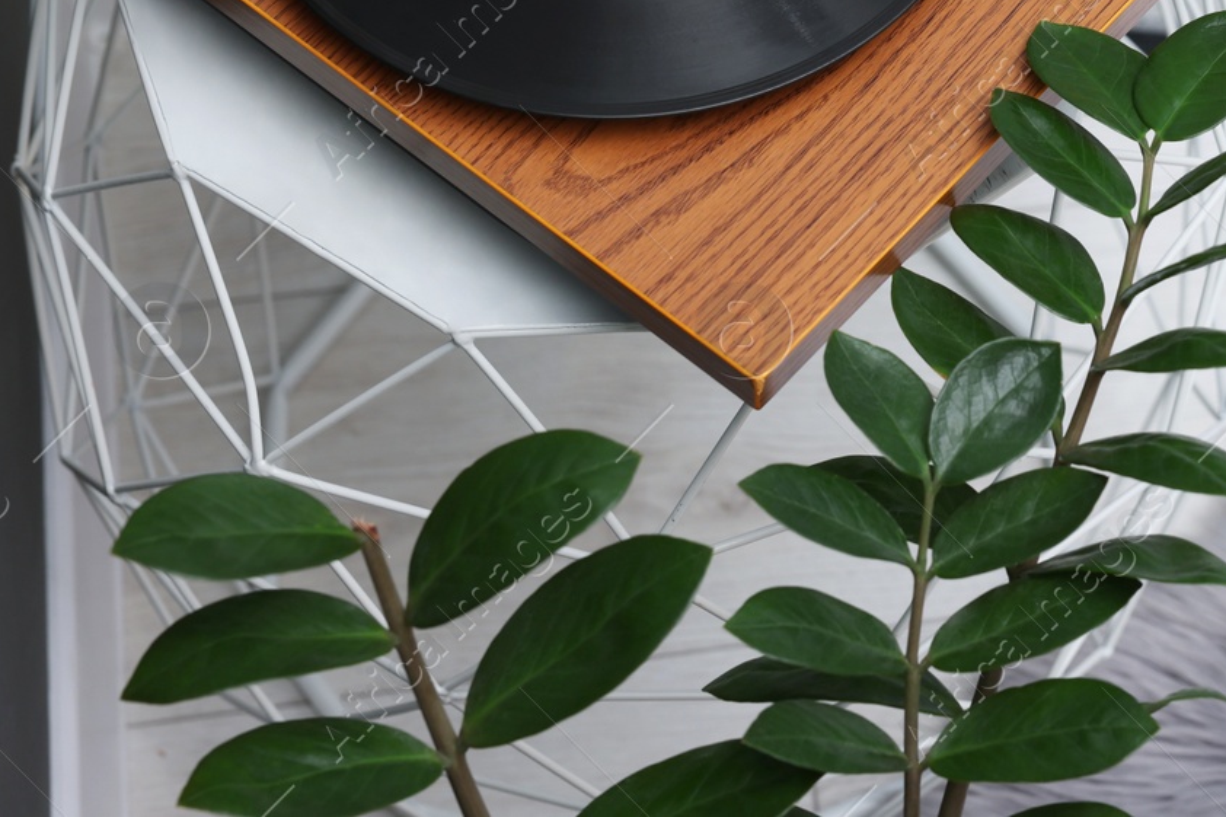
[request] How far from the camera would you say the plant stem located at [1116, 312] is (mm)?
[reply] 1035 mm
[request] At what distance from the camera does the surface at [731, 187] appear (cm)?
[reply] 116.5 cm
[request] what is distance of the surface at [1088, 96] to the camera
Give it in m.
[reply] 1.123 m
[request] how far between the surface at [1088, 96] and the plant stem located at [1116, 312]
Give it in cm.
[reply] 11.1 cm
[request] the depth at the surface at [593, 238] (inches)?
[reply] 45.4 in
